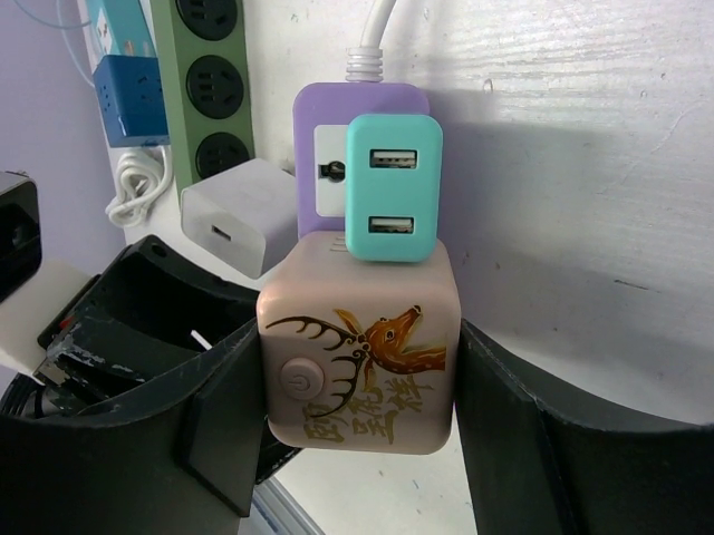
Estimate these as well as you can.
<question>Subtracting the camera distance of the blue adapter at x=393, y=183 from that of the green power strip, is the result positive or negative?</question>
<answer>positive</answer>
<question>Someone behind the camera is looking at the purple socket. Which way should they turn their head to see the green power strip, left or right?</question>
<answer>left</answer>
<question>Would at least one of these be false in the camera view: 'the green power strip is left of the gripper', 'the gripper is right of the green power strip'?</question>
<answer>no</answer>
